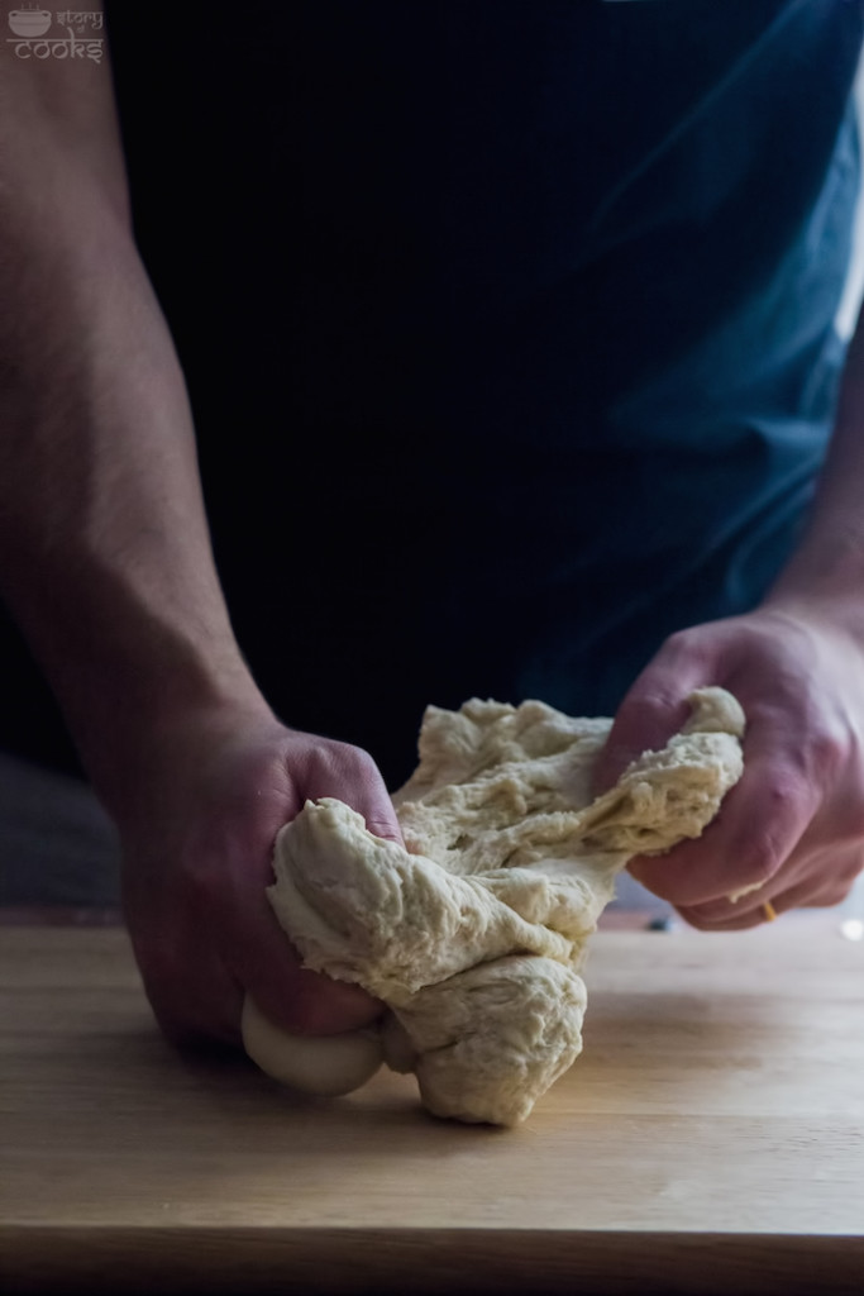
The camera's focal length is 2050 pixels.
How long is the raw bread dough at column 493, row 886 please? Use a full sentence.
The span of the raw bread dough at column 493, row 886 along its longest direction is 0.200 meters.
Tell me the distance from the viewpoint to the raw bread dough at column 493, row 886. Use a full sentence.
The range from the camera to the raw bread dough at column 493, row 886 is 0.729 meters.
